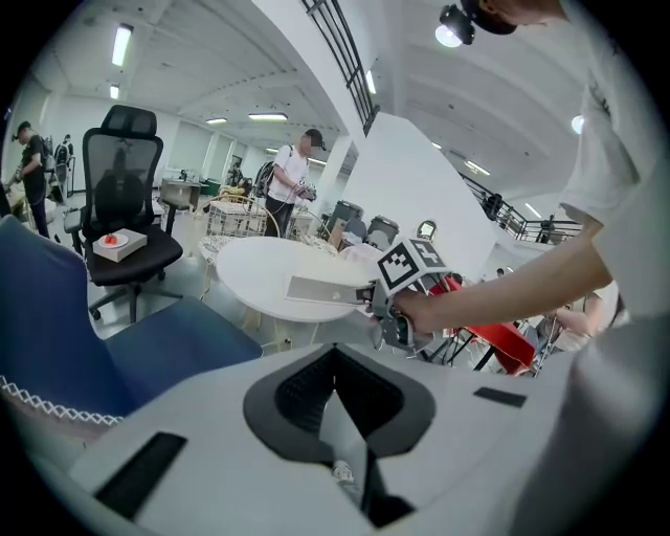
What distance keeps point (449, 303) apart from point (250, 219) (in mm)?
2107

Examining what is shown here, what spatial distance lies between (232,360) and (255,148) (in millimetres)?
6909

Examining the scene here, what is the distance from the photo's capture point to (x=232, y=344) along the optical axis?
1.348ft

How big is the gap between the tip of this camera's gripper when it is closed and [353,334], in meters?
1.341

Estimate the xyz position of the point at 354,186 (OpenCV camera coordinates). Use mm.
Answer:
(497, -1982, 3618)

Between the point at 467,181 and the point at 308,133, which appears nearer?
the point at 308,133

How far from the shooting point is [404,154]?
3.056 meters

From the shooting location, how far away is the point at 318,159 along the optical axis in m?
5.279

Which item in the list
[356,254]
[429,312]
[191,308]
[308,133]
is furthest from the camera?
[308,133]

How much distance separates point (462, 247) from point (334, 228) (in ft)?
9.936

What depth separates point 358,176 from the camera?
3.537 m

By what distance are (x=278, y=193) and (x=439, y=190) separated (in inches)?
138.09

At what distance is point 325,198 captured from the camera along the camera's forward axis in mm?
3108

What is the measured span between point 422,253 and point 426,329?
0.113 metres

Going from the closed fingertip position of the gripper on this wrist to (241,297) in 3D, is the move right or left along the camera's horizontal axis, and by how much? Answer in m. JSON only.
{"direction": "left", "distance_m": 0.202}

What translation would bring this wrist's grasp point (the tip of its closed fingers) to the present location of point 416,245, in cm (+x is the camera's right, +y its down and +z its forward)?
(10.6, -8.4, 9.4)

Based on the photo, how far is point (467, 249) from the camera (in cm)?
309.2

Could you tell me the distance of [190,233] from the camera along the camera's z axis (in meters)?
2.006

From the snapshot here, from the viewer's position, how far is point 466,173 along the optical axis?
192.96 inches

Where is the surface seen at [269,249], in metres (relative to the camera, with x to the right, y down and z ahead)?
(-0.238, -0.066, 0.558)

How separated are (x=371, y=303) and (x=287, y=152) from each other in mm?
1602

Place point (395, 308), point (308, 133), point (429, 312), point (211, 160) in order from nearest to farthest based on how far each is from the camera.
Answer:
point (429, 312)
point (395, 308)
point (308, 133)
point (211, 160)

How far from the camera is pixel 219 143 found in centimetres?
374.7

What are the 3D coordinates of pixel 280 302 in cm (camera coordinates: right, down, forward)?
(-12.1, 7.7, 33.9)

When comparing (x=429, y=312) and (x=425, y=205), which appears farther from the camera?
(x=425, y=205)

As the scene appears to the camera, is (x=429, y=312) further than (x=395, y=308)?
No

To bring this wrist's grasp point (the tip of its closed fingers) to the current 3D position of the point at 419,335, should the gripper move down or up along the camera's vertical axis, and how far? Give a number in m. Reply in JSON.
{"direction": "down", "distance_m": 0.055}
